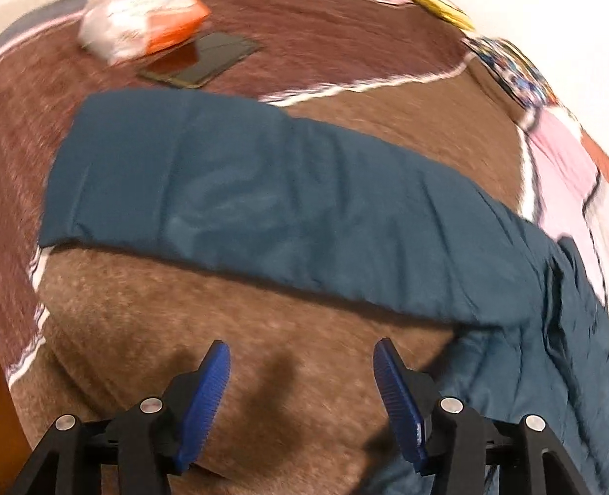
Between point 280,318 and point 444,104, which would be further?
point 444,104

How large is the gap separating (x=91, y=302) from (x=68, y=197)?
68mm

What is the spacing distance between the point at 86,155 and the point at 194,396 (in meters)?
0.176

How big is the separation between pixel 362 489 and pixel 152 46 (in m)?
0.417

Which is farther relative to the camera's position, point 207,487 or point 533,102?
point 533,102

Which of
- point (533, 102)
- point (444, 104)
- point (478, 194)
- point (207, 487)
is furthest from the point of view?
point (533, 102)

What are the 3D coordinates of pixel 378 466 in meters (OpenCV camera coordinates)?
(0.042, 0.121, 0.133)

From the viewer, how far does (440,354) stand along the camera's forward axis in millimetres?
196

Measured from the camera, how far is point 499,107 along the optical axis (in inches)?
32.96

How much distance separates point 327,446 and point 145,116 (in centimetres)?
24.2

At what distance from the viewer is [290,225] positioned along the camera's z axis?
176mm

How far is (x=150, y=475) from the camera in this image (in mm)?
42

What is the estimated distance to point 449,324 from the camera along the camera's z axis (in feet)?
0.703

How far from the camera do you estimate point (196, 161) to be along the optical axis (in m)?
0.173

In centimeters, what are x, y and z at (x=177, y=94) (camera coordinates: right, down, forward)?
(-9.6, -11.9, 19.7)

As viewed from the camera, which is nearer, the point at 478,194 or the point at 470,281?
the point at 470,281

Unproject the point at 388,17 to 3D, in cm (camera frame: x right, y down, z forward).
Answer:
(24.2, -66.6, 66.2)

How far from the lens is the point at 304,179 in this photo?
194 mm

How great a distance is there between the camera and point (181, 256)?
0.154 metres

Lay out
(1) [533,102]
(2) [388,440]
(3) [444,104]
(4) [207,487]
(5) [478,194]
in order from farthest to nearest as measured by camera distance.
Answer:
(1) [533,102] → (3) [444,104] → (5) [478,194] → (2) [388,440] → (4) [207,487]

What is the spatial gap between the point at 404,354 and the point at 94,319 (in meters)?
0.200

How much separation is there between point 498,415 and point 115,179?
0.299 metres

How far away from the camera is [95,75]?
210mm
